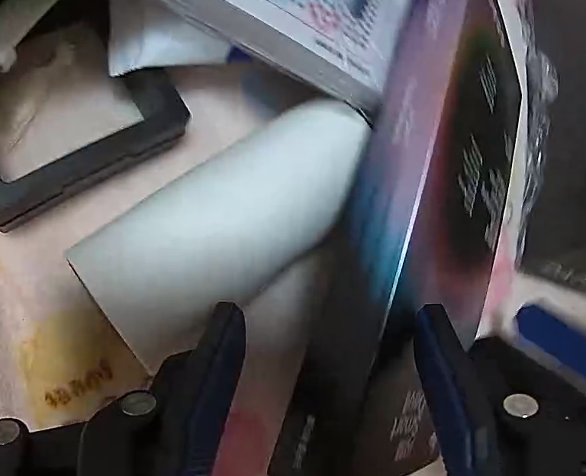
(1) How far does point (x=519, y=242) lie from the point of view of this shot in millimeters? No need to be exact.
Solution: 230 millimeters
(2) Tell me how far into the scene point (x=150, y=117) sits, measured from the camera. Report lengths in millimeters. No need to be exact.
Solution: 136 millimeters
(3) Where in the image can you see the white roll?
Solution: (x=221, y=218)
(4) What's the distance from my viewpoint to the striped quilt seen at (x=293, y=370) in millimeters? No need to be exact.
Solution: I don't see the striped quilt anywhere in the frame.
